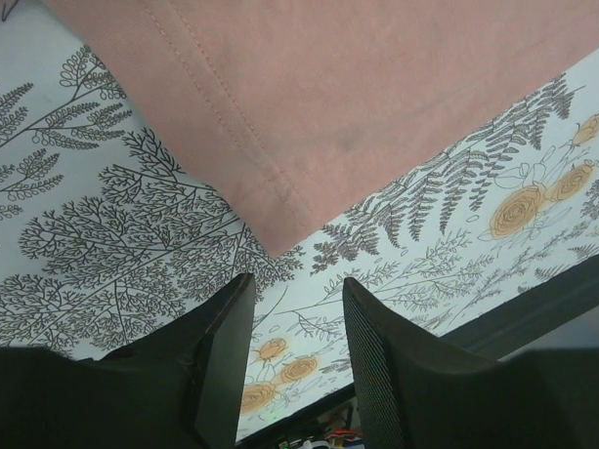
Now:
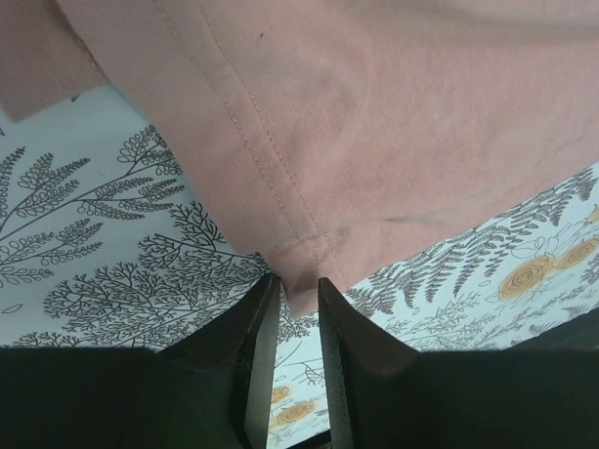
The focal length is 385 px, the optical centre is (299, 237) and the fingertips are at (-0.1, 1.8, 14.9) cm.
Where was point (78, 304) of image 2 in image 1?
[53, 243]
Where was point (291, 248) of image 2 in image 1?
[247, 174]
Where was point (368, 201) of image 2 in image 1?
[309, 113]
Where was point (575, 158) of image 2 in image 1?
[539, 64]
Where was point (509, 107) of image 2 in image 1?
[452, 9]
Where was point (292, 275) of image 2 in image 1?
[258, 213]
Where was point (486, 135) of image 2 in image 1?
[431, 39]
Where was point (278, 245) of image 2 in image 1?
[235, 170]
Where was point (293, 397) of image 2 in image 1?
[293, 351]
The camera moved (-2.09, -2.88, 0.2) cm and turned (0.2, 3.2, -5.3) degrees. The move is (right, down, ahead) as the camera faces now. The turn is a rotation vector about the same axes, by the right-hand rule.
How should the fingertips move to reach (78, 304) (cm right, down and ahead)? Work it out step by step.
Same point in image 1: (53, 243)
Lens distortion: small
Corrected for the turn = (53, 243) rotated by (-0.2, -3.2, 5.3) degrees = (22, 220)
Disparity in y = 220 - 304 = -84 px
Pixels from centre = 220 - 237 = -17 px
Depth = (focal length * move down - pixels from centre * move ahead) / disparity = (385 * (-2.88) - (-17) * 0.2) / (-84) = (-1108.8 - (-3.4)) / (-84) = -1105.4 / (-84) = 13.2 cm
Right of the camera = (x - centre x) * depth / focal length = (78 - 299) * 13.2 / 385 = -7.6 cm
Down from the camera = (y - centre y) * depth / focal length = (304 - 237) * 13.2 / 385 = 2.3 cm
Offset = (right, down, depth) - fingertips = (-7.6, 2.3, 13.2) - (-0.1, 1.8, 14.9) = (-7.5, 0.5, -1.7) cm
Between the fingers? no
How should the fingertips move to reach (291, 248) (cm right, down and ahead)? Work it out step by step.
Same point in image 1: (247, 174)
Lens distortion: small
Corrected for the turn = (247, 174) rotated by (-0.2, -3.2, 5.3) degrees = (231, 169)
Disparity in y = 169 - 248 = -79 px
Pixels from centre = 169 - 237 = -68 px
Depth = (focal length * move down - pixels from centre * move ahead) / disparity = (385 * (-2.88) - (-68) * 0.2) / (-79) = (-1108.8 - (-13.6)) / (-79) = -1095.2 / (-79) = 13.9 cm
Right of the camera = (x - centre x) * depth / focal length = (291 - 299) * 13.9 / 385 = -0.3 cm
Down from the camera = (y - centre y) * depth / focal length = (248 - 237) * 13.9 / 385 = 0.4 cm
Offset = (right, down, depth) - fingertips = (-0.3, 0.4, 13.9) - (-0.1, 1.8, 14.9) = (-0.2, -1.4, -1.0) cm
Between the fingers? maybe
